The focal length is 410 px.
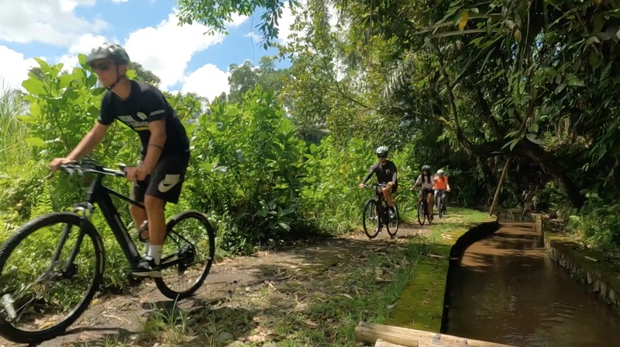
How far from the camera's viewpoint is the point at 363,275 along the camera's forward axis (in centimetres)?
424

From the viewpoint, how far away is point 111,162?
3965mm

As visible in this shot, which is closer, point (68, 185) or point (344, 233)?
point (68, 185)

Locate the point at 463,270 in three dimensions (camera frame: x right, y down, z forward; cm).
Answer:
(239, 151, 643)

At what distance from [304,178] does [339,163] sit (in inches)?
106

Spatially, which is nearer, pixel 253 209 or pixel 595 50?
pixel 595 50

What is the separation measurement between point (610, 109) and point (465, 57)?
5.48 feet

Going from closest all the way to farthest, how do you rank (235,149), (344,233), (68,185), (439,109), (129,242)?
(129,242) → (68,185) → (235,149) → (344,233) → (439,109)

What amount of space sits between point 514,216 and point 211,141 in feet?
52.1

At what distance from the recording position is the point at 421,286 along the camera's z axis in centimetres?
397

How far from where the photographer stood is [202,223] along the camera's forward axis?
3.65 metres

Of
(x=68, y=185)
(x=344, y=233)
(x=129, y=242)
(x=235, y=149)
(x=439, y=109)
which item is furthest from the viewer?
(x=439, y=109)

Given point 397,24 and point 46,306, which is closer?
point 46,306

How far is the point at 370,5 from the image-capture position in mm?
4758

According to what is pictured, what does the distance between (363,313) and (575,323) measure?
2576 mm

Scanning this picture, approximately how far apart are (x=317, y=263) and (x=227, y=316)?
75.5 inches

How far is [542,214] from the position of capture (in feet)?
46.6

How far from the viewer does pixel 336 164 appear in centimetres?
845

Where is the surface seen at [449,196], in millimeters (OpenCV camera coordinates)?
(7723, 1248, 22953)

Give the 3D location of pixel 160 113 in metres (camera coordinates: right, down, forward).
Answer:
(-0.98, -0.39, 2.70)

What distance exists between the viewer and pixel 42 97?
3.52 meters

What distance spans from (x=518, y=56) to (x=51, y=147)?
13.4 ft

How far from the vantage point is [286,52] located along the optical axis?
35.1ft
